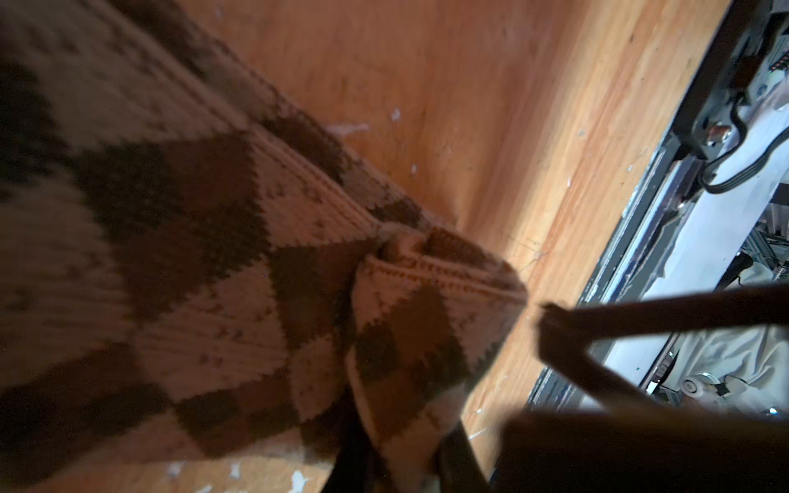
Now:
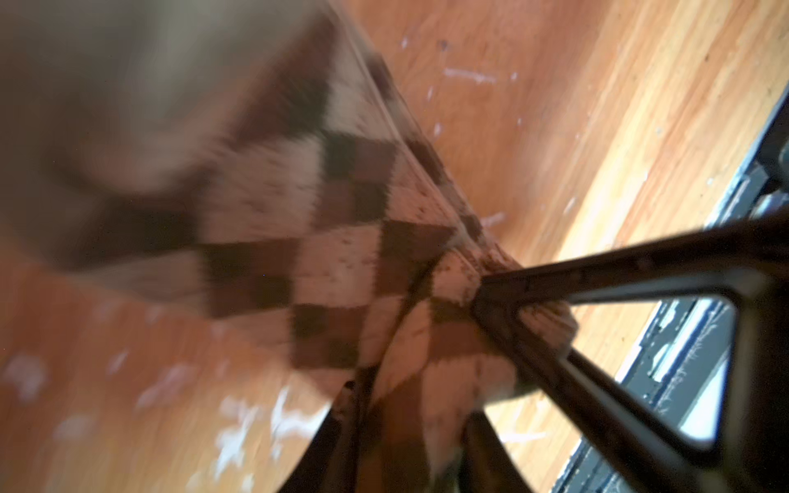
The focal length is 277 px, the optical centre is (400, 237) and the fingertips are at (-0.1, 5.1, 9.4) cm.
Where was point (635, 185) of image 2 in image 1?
[558, 196]
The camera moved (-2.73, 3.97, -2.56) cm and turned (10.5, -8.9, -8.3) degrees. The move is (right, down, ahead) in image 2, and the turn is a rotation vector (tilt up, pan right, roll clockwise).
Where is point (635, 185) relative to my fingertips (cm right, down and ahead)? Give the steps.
In image 1: (558, 196)
Lens distortion: small
Without the rotation = (558, 196) rotated by (-10.5, 8.9, 8.3) degrees = (622, 274)
Disparity in y = 274 - 185 = 89 px
Pixels from centre = 274 - 237 = 37 px
Depth = (focal length * move down - pixels from centre * move ahead) / disparity = (277 * 3.97 - 37 * (-2.56)) / 89 = (1099.69 - (-94.72)) / 89 = 1194.41 / 89 = 13.4 cm
Right of the camera = (x - centre x) * depth / focal length = (635 - 400) * 13.4 / 277 = 11.4 cm
Down from the camera = (y - centre y) * depth / focal length = (185 - 237) * 13.4 / 277 = -2.5 cm
From the fingertips = (right, down, depth) - fingertips = (11.4, -2.5, 13.4) - (-0.1, 5.1, 9.4) = (11.5, -7.6, 4.0) cm
Between the fingers? no
